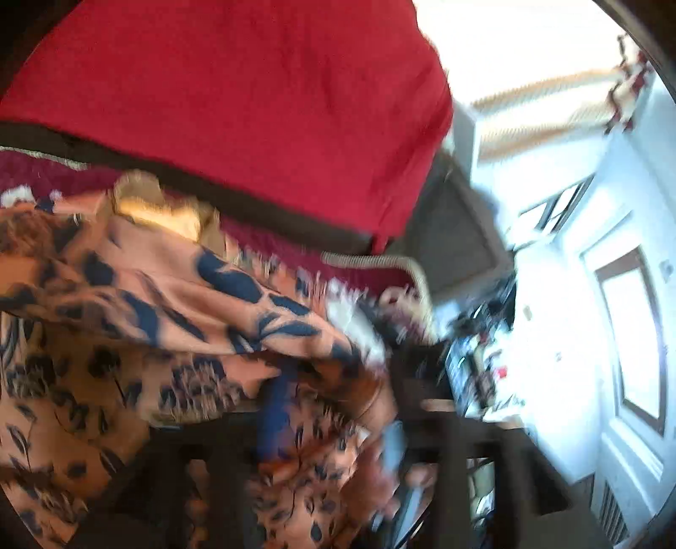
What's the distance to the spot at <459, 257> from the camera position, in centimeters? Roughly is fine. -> 75 centimeters
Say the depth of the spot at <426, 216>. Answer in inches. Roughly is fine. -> 34 inches
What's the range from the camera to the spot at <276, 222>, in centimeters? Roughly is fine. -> 45 centimeters
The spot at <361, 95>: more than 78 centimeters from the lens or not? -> no
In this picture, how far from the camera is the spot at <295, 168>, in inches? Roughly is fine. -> 16 inches
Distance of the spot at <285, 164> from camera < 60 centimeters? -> yes
